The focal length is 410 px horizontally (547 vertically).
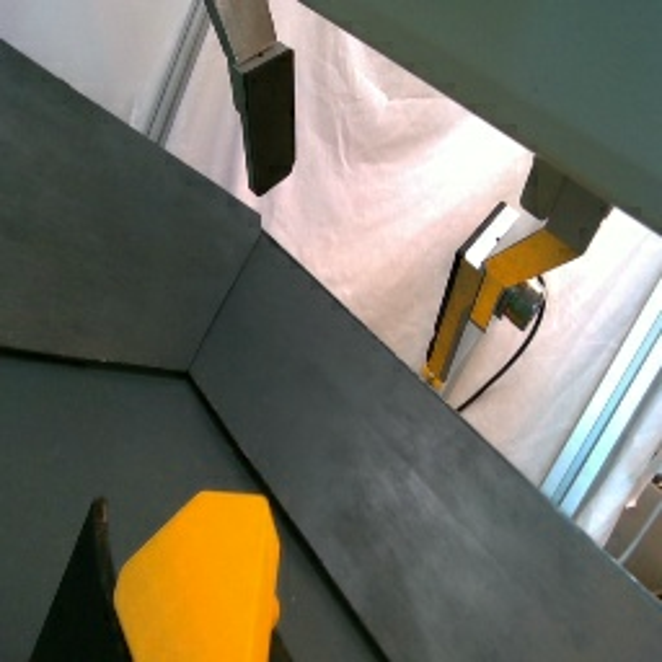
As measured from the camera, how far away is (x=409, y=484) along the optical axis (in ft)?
1.340

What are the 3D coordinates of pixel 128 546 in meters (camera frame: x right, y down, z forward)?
(-0.132, 0.108, 0.272)

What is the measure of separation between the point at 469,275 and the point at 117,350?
394 millimetres

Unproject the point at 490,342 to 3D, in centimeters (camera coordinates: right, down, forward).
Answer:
(22.4, 0.9, 54.2)

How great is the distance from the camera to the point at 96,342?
392 mm

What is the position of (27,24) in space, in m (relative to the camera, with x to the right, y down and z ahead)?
(-0.555, -0.435, 0.754)

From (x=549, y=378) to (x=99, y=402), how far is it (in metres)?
0.498

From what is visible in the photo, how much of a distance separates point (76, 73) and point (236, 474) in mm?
799

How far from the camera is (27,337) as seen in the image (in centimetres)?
34.2

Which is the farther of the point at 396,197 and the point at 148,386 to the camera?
the point at 396,197

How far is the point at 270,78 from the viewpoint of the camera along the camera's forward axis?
0.452 ft

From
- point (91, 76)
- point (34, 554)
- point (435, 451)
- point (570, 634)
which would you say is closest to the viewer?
point (34, 554)

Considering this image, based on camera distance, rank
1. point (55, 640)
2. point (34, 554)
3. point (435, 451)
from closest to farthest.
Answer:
1. point (55, 640)
2. point (34, 554)
3. point (435, 451)

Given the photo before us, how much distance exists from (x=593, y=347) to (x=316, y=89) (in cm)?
57.4

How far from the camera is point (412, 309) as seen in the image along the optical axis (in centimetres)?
58.8

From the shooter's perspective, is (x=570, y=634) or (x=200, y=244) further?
(x=200, y=244)

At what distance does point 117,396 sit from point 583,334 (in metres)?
0.520

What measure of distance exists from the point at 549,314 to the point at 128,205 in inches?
19.89

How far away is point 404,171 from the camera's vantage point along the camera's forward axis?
653mm

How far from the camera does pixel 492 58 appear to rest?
66 millimetres

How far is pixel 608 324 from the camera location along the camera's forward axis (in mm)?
473

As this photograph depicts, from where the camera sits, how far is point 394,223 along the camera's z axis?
63.0cm

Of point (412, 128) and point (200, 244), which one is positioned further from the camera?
point (412, 128)
